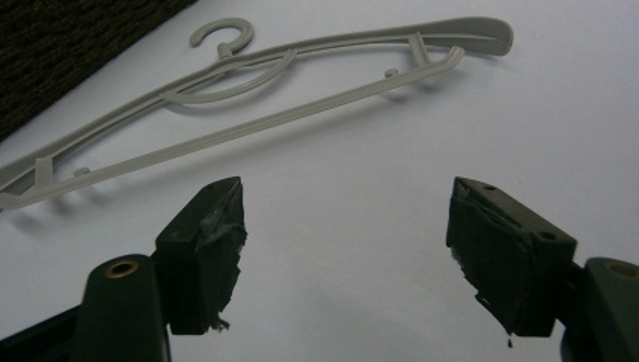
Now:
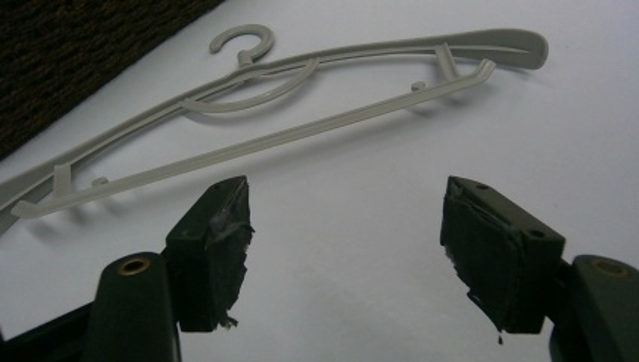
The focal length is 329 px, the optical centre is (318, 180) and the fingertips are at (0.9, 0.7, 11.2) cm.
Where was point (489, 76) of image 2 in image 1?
[458, 62]
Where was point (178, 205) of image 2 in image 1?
[163, 193]
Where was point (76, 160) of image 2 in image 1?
[57, 153]
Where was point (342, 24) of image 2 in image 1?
[320, 16]
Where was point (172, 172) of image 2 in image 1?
[154, 161]
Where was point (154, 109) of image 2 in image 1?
[135, 102]
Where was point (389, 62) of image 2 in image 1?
[365, 51]
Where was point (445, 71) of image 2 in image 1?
[417, 59]
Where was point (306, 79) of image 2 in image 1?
[284, 69]
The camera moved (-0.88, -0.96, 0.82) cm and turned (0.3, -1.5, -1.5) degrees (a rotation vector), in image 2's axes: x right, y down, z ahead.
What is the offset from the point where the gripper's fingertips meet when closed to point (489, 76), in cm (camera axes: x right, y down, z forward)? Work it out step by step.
Same point in image 1: (458, 62)
Lens distortion: small
Corrected for the turn = (458, 62) rotated by (-0.3, 1.5, 1.5) degrees = (471, 66)
Disparity in x = 471 - 489 = -18 px
Pixels from centre = 471 - 318 = 153 px
Depth = (focal length * move right - pixels from centre * move ahead) / disparity = (329 * (-0.88) - 153 * 0.82) / (-18) = (-289.52 - 125.46) / (-18) = -414.98 / (-18) = 23.1 cm
Right of the camera = (x - centre x) * depth / focal length = (489 - 318) * 23.1 / 329 = 12.0 cm
Down from the camera = (y - centre y) * depth / focal length = (76 - 180) * 23.1 / 329 = -7.3 cm
Offset = (right, down, depth) - fingertips = (12.0, -7.3, 23.1) - (0.9, 0.7, 11.2) = (11.1, -8.0, 11.9) cm
Is that point where the fingertips would close? no
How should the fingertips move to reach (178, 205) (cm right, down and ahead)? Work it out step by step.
Same point in image 1: (163, 193)
Lens distortion: small
Corrected for the turn = (163, 193) rotated by (-0.3, 1.5, 1.5) degrees = (173, 191)
Disparity in y = 191 - 205 = -14 px
Pixels from centre = 191 - 180 = 11 px
Depth = (focal length * move down - pixels from centre * move ahead) / disparity = (329 * (-0.96) - 11 * 0.82) / (-14) = (-315.84 - 9.02) / (-14) = -324.86 / (-14) = 23.2 cm
Right of the camera = (x - centre x) * depth / focal length = (178 - 318) * 23.2 / 329 = -9.9 cm
Down from the camera = (y - centre y) * depth / focal length = (205 - 180) * 23.2 / 329 = 1.8 cm
Offset = (right, down, depth) - fingertips = (-9.9, 1.8, 23.2) - (0.9, 0.7, 11.2) = (-10.8, 1.1, 12.0) cm
Is that point where the fingertips would close? no
